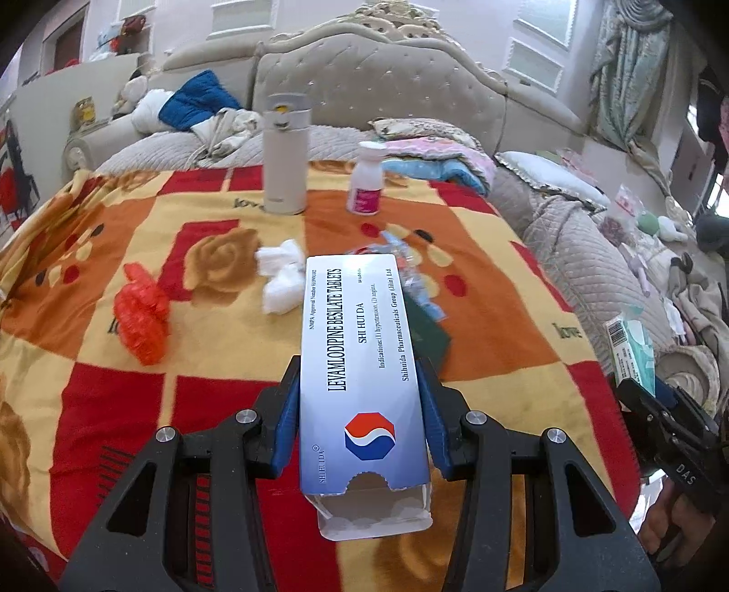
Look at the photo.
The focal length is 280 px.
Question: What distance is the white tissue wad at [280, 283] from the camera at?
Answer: about 23.6 cm

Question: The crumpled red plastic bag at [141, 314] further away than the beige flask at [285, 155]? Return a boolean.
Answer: false

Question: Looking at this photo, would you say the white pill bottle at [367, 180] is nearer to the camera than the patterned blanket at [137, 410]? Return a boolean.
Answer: false

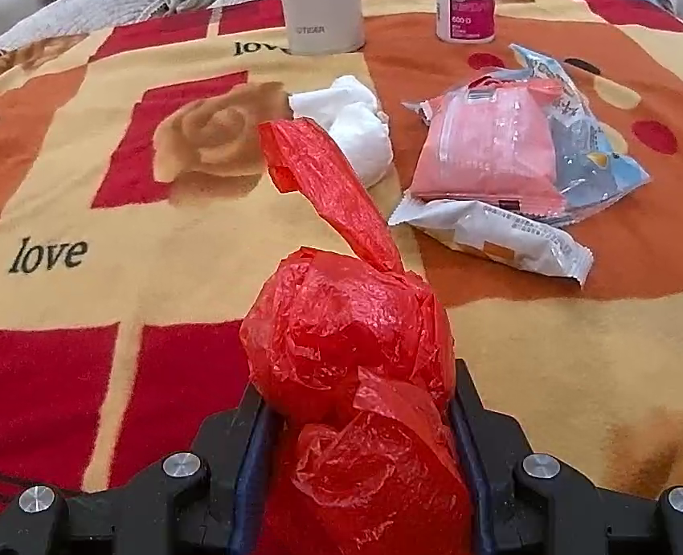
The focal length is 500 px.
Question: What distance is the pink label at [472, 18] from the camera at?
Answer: about 34.6 cm

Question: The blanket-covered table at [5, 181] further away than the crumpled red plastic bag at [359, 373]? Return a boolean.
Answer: true

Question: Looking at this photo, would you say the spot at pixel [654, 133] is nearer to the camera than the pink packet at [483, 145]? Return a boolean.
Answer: false

